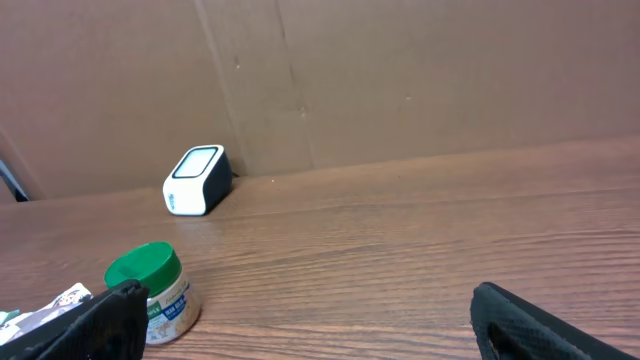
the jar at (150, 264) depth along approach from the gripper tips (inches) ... 7
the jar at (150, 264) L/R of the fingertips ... left
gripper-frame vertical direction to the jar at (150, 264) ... down
